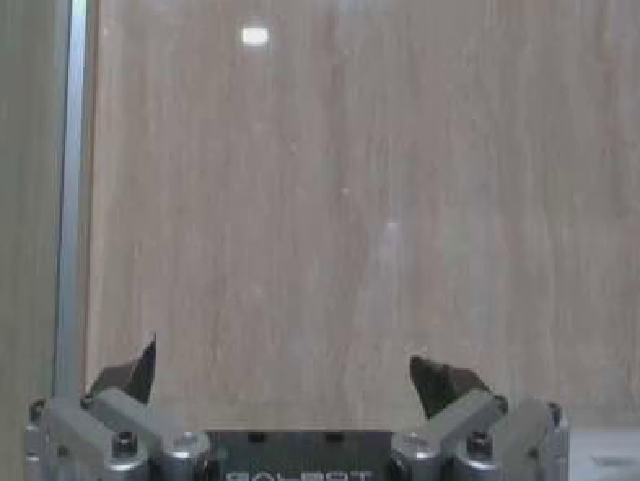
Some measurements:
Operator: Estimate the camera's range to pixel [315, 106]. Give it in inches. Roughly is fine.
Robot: 29
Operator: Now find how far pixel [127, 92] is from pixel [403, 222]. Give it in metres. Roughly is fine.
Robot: 0.41
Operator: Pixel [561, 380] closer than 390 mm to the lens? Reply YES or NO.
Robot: NO
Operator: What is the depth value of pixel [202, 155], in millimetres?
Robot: 721
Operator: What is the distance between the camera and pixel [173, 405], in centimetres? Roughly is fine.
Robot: 69
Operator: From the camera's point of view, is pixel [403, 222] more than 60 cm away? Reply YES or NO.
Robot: YES
